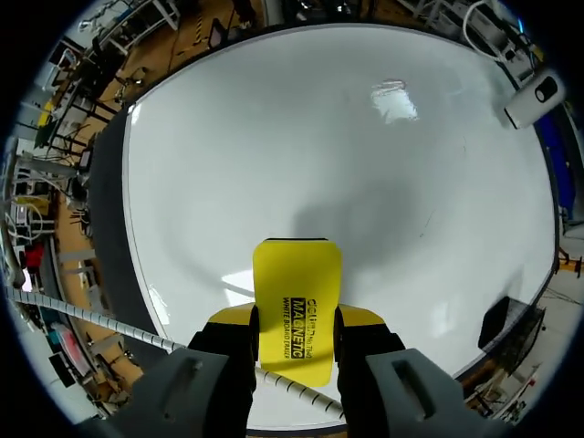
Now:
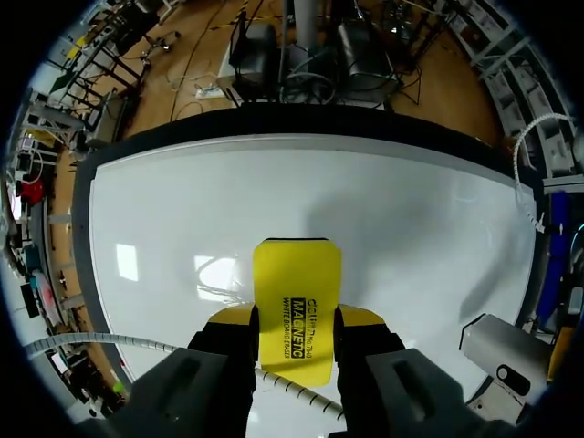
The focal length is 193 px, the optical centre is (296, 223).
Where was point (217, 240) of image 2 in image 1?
[318, 67]
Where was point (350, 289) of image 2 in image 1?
[424, 86]
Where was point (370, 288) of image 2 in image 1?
[434, 87]
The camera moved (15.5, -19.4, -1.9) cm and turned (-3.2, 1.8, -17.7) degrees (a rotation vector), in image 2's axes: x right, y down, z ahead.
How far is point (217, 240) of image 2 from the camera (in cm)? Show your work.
Same point in image 1: (318, 67)
Lens distortion: too large to triangulate
Depth by eye: about 18.2 cm
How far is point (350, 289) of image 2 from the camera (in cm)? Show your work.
Same point in image 1: (424, 86)
Lens distortion: too large to triangulate
Depth by eye: about 17.6 cm
